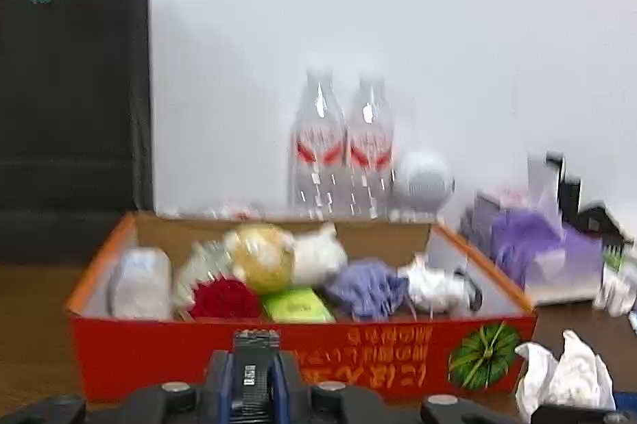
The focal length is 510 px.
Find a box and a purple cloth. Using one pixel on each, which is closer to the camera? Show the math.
Box: pixel (407, 359), depth ≈ 33.0 cm
Purple cloth: pixel (373, 291), depth ≈ 43.4 cm
Comparison: 33.0 < 43.4
Answer: box
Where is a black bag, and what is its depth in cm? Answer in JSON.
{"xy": [45, 87], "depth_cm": 51.4}
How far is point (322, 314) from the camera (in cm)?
42.4
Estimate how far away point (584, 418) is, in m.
0.17
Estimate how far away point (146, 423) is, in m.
0.08
